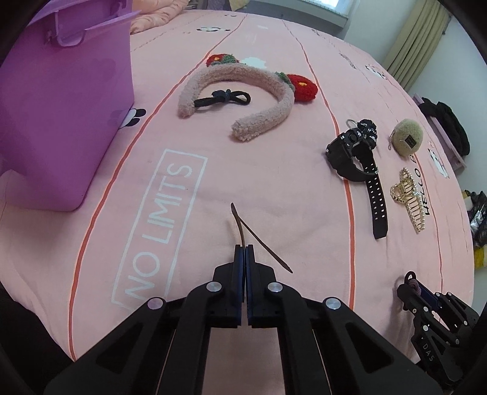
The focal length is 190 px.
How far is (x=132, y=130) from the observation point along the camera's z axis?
187mm

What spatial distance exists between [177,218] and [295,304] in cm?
11.6

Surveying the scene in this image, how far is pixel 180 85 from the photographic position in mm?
240

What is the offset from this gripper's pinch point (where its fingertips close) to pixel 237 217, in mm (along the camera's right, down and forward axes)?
(-5, -23, 28)

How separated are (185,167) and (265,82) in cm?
19.6

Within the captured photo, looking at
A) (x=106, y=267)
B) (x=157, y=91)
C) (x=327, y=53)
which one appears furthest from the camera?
(x=327, y=53)

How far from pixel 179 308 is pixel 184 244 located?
0.247 feet

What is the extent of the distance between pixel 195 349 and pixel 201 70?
0.305m

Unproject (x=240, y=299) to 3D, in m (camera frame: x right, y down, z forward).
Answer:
(-0.001, 0.042, 0.074)

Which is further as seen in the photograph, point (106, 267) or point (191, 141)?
point (191, 141)

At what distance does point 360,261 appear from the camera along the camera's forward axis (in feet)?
0.513

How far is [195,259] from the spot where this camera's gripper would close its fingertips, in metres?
0.039

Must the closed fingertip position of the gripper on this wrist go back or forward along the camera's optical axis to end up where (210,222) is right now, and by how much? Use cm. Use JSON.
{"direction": "forward", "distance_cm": 2.3}

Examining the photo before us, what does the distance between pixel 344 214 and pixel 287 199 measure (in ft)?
0.221

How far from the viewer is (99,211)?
0.138m

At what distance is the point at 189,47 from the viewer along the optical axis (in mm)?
336

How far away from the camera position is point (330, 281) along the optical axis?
0.144 meters

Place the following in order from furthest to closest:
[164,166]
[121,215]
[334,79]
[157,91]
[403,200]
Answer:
[334,79] → [157,91] → [403,200] → [164,166] → [121,215]

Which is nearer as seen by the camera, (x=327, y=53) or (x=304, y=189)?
(x=304, y=189)

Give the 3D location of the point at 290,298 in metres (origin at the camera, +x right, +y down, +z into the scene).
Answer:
(0.020, 0.040, 0.070)

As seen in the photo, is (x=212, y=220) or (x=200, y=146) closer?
(x=212, y=220)

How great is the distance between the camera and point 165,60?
290 millimetres

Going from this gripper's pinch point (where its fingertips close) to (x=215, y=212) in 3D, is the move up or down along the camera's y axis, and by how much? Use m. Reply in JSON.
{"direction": "up", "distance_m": 0.027}

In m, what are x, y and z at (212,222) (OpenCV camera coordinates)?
(-0.026, 0.016, 0.154)

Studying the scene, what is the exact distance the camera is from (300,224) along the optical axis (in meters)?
0.164

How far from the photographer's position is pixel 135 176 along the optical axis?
16.0 centimetres

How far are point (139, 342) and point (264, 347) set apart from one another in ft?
0.358
